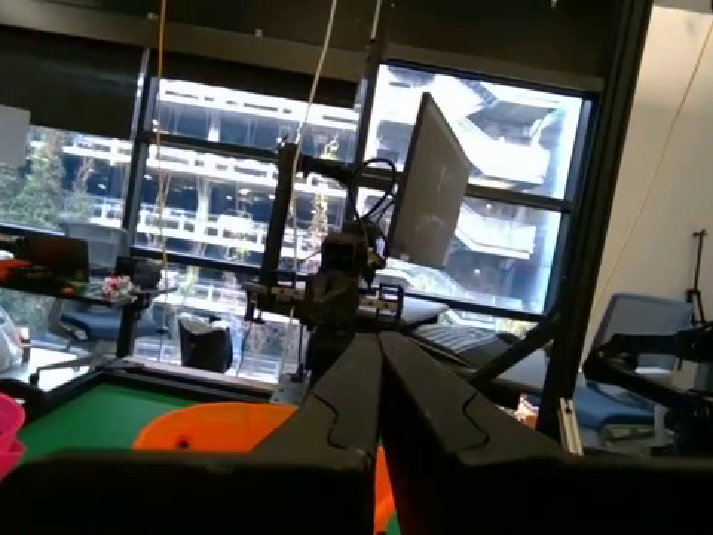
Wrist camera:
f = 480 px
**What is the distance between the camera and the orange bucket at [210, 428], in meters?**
0.38 m.

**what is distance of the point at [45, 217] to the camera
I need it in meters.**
3.19 m.

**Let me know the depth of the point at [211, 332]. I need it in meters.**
3.21 m.

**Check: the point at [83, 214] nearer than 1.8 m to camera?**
No.

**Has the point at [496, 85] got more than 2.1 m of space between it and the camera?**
Yes.

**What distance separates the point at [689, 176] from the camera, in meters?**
3.18 m.

